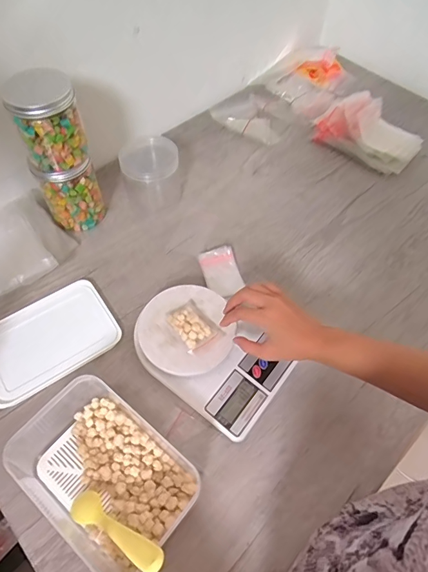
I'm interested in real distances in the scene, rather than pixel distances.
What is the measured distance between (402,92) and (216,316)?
0.78m

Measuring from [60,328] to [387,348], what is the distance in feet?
1.44

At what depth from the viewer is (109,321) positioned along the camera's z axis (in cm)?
58.6

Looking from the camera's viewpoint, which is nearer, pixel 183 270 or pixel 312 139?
pixel 183 270

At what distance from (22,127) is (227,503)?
535mm

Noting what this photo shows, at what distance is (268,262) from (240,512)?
360 mm

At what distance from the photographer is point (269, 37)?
95.4cm

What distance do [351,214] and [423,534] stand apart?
562 millimetres

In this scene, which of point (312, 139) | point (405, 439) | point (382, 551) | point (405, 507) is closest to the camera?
point (382, 551)

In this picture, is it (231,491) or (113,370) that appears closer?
(231,491)

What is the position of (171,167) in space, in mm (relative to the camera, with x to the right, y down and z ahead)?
(-74, -203, 685)

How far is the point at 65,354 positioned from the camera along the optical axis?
0.56 meters

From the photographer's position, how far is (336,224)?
27.91 inches

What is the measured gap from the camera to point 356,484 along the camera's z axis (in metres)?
0.49

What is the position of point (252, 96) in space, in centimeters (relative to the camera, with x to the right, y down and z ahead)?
(8.4, -41.3, 86.9)

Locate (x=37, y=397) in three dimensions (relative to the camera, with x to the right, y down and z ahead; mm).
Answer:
(-235, 148, 531)

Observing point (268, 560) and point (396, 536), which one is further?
point (268, 560)

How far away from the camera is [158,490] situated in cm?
44.6

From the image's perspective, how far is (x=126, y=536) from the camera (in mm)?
380

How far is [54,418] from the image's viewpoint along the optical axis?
500 millimetres

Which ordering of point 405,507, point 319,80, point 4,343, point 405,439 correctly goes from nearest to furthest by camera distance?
point 405,507
point 405,439
point 4,343
point 319,80

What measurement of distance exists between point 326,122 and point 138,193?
1.330 feet

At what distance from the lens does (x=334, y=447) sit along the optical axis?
1.680ft
